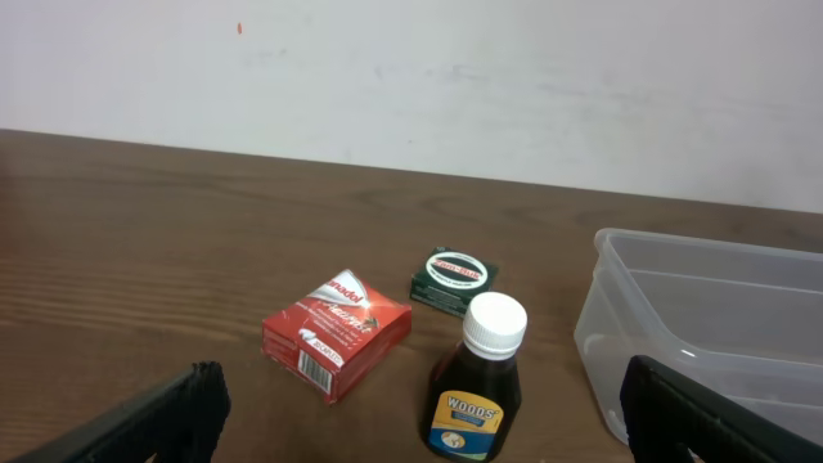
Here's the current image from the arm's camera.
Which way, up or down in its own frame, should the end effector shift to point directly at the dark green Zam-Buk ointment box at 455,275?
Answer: Down
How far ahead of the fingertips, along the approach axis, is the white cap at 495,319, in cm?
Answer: Roughly 9.4 cm
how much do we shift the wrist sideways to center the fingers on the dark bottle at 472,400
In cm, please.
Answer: Right: 3.1 cm
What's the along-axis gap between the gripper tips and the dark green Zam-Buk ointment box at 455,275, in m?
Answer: Roughly 0.246 m
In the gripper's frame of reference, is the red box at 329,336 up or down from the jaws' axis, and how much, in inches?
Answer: Down: 4.5 in
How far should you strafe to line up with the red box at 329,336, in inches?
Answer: Left: 2.2 in
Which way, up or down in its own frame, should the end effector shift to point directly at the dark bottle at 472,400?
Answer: Down
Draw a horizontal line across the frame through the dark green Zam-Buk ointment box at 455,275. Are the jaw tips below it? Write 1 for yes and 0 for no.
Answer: 1
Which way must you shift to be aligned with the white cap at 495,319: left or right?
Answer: Right
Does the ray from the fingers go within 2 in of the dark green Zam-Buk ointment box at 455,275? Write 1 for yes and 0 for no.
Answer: 0
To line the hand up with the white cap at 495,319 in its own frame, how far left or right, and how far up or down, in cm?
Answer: Right: 4.0 cm and down: 5.6 cm
